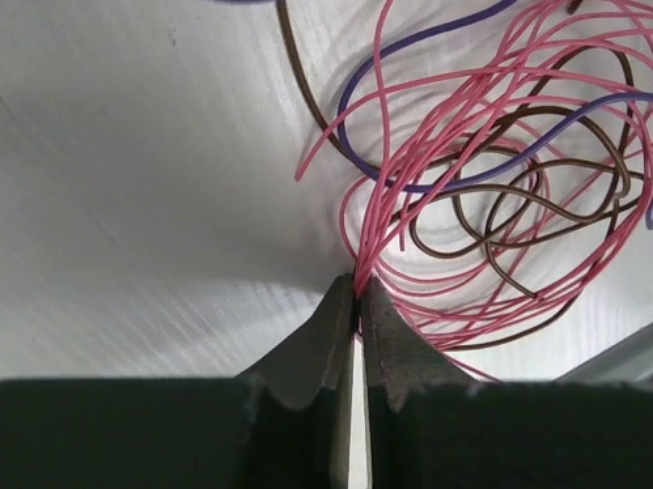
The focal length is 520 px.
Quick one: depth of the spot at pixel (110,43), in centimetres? 9.5
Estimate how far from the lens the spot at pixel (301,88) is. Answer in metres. 0.110
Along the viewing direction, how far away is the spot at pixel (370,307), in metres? 0.117
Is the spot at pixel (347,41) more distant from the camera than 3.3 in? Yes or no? Yes
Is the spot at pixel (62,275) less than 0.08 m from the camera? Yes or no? No
